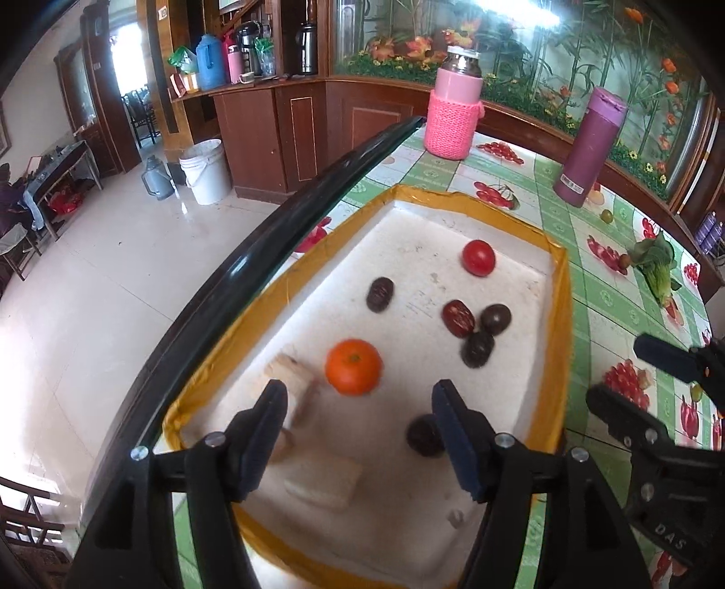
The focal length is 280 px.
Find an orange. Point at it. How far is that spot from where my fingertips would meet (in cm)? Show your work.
Where the fingertips would meet: at (357, 384), depth ≈ 13.1 cm
Orange: at (353, 367), depth ≈ 15.8 cm
Ahead = object depth − fingertip depth = 15.8 − 13.1 = 2.7 cm
Right of the fingertips ≈ -0.2 cm
Down from the fingertips ≈ -0.3 cm
Straight-line distance = √(ahead² + right² + down²) = √(2.7² + (-0.2)² + (-0.3)²) = 2.7 cm
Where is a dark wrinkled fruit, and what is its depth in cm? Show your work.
Location: (381, 289)
Edge pixels: (374, 312), (386, 277)
Apparent size = √((386 − 374)² + (312 − 277)²) = 37 px
Actual size ≈ 2.7 cm
Depth = focal length × actual size / apparent size = 280 × 2.7 / 37 = 20.4 cm
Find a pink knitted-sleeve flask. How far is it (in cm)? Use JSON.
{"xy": [454, 107], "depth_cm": 29.3}
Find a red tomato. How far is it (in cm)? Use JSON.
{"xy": [479, 258], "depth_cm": 21.6}
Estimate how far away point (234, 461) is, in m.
0.07
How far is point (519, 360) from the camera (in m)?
0.19
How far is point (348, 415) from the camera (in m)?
0.17
